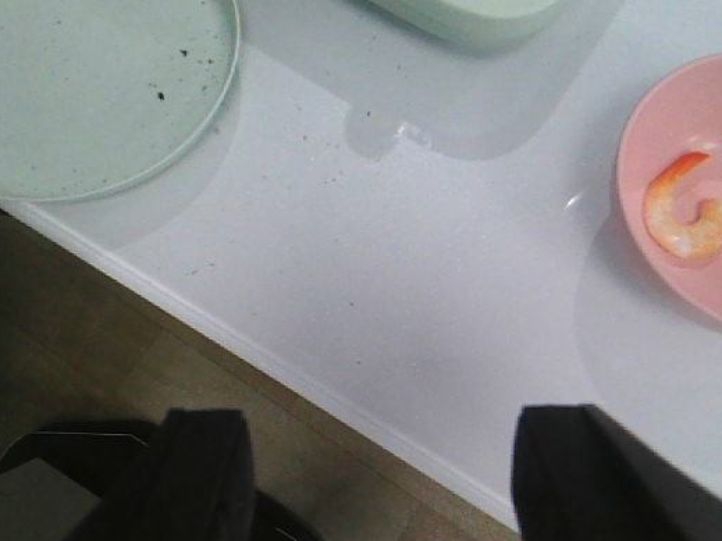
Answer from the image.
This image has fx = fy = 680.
Comparing the point at (x=233, y=424) with the point at (x=263, y=442), the nearer to the camera is the point at (x=233, y=424).
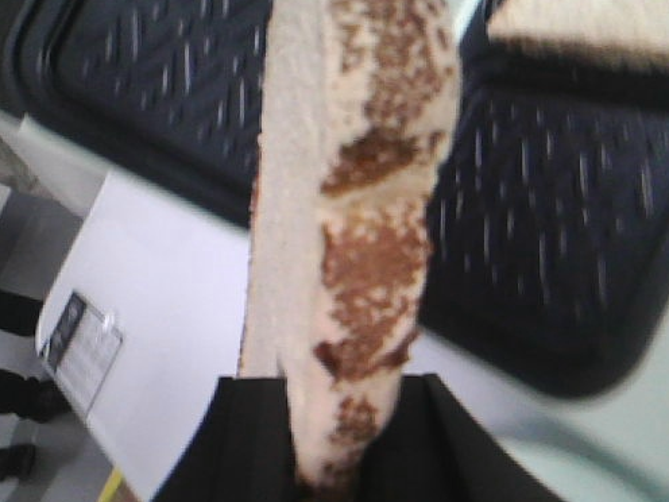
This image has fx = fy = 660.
Comparing the point at (x=350, y=188) with the point at (x=120, y=105), the nearer to the camera is the point at (x=350, y=188).
